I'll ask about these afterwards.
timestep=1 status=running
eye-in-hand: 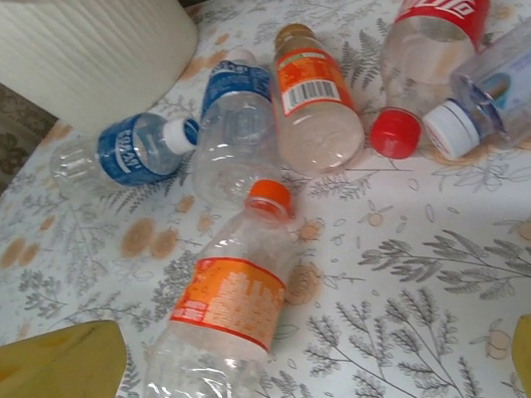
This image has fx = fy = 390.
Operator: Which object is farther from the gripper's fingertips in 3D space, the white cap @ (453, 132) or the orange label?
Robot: The white cap
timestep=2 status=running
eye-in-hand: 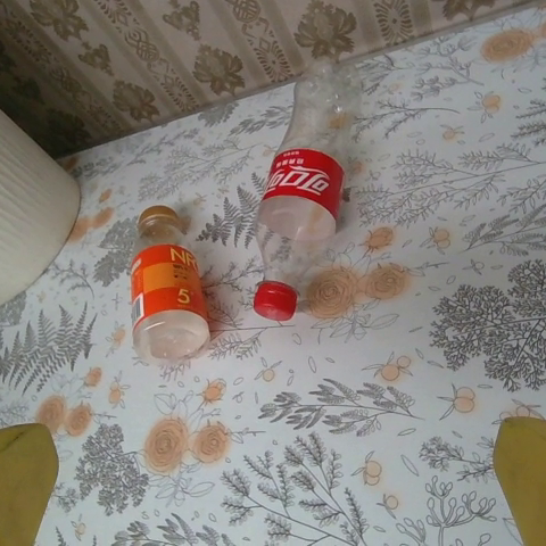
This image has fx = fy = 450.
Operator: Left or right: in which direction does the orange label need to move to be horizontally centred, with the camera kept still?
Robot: Right
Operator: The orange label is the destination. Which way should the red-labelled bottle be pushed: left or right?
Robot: Left
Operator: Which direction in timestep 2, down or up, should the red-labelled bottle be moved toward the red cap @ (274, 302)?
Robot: Down
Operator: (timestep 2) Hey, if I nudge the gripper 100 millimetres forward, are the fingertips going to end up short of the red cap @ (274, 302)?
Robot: Yep
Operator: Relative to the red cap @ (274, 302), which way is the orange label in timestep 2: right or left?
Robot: Left
